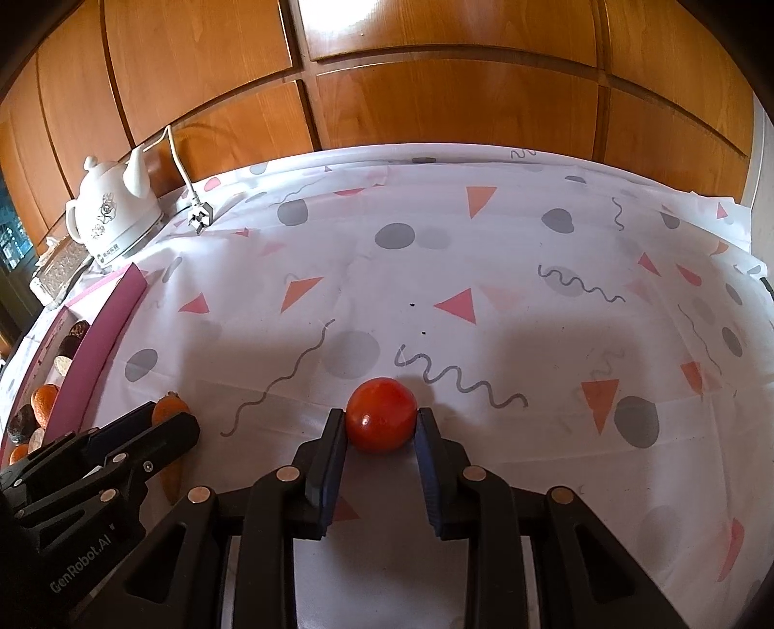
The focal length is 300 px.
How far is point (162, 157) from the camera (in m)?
0.346
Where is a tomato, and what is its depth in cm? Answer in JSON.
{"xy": [381, 413], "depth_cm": 10.7}
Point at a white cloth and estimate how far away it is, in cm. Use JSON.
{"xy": [484, 252], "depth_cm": 19.7}
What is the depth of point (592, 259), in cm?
17.8
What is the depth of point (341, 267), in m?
0.202
